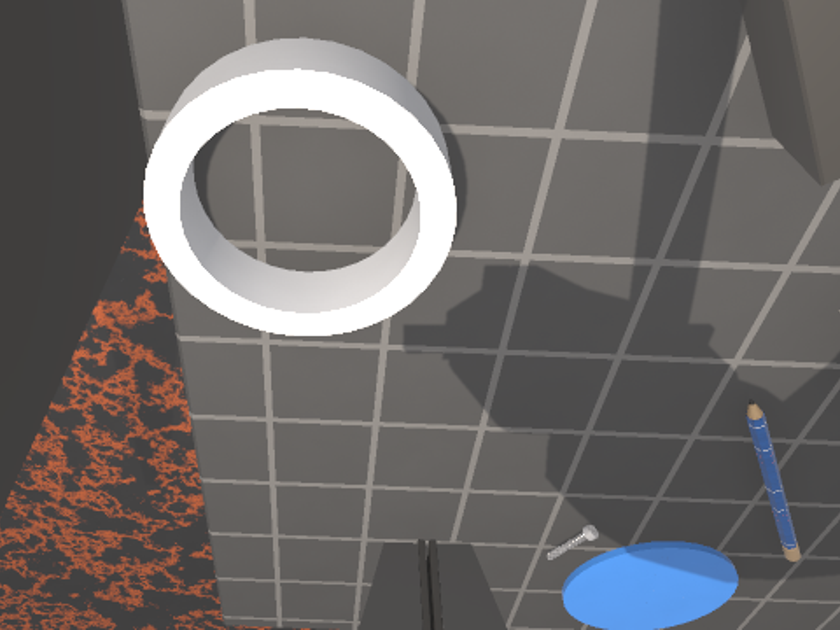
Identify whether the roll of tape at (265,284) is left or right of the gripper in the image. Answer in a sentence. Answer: Measured against the claw, the roll of tape at (265,284) lies left.
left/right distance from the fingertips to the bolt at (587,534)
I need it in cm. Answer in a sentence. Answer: In the left-right direction, the bolt at (587,534) is displaced from the claw by 10.8 cm right.
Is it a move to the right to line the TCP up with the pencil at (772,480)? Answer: Yes
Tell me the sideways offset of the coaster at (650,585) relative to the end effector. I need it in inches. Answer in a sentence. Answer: For the fingers to line up with the coaster at (650,585), the hand should shift 6.2 in right.
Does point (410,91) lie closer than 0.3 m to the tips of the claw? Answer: Yes
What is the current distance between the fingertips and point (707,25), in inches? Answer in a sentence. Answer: The straight-line distance between the gripper tips and point (707,25) is 6.8 in.
